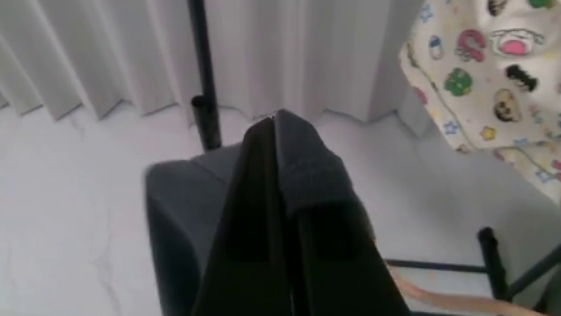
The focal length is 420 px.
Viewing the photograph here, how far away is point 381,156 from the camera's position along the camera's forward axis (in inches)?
57.94

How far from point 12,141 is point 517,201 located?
1.765 meters

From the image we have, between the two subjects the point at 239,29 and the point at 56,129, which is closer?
the point at 239,29

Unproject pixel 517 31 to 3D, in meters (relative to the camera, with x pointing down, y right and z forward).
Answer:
(-0.156, 0.290, 0.536)

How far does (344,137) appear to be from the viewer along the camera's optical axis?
1510 mm

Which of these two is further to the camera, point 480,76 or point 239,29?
point 239,29

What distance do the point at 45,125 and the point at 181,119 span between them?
52.7 centimetres

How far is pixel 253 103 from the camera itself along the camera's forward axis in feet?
5.069

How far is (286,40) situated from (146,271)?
832 mm

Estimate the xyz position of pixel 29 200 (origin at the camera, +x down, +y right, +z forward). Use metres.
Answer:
(0.145, -0.849, 1.335)

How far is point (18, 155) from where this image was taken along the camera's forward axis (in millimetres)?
1440

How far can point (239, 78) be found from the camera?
1462mm

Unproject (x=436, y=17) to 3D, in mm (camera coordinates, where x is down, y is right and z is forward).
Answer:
(-222, 244, 676)

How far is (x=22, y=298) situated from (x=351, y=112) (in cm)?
122.0

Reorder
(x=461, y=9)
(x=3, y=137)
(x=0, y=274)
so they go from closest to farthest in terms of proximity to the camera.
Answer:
(x=461, y=9) → (x=0, y=274) → (x=3, y=137)

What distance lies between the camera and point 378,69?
4.444 feet

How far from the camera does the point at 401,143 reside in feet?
4.928

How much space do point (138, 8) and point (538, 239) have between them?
1.396 m

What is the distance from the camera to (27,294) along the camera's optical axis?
3.813 ft

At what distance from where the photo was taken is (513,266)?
1280 mm

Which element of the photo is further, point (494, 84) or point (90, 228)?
point (90, 228)

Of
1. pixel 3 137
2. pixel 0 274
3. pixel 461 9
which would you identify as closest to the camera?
pixel 461 9

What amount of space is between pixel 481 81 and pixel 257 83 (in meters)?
0.905
